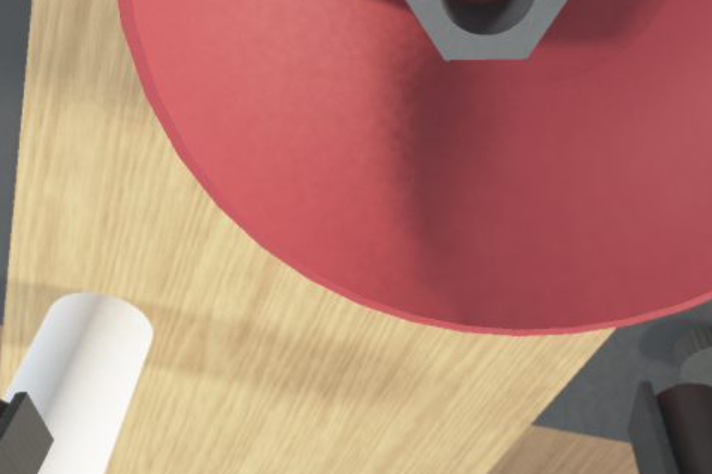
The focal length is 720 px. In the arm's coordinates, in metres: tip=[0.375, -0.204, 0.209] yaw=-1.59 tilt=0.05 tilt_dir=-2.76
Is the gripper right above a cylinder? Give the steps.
Cylinder: at (77, 408)
Going straight down, the gripper lands at: (375, 17)
Error right in the image: about -0.107 m
Error up in the image: about -0.118 m
Image right, in the arm's axes = (cos(yaw), sin(yaw)) = (cos(-1.59), sin(-1.59)) = (-0.019, -1.000)
Image up, in the arm's axes = (-sin(yaw), cos(yaw)) = (1.000, -0.019)
Move = error right * image right + error up * image up = -0.107 * (-0.019, -1.000) + (-0.118) * (1.000, -0.019) = (-0.116, 0.109) m
New position = tip + move = (0.375, -0.204) + (-0.116, 0.109) = (0.259, -0.095) m
Distance to move = sqrt((-0.116)^2 + 0.109^2) = 0.159 m
Lined up (within 0.02 m)? 0.159 >= 0.02, so no
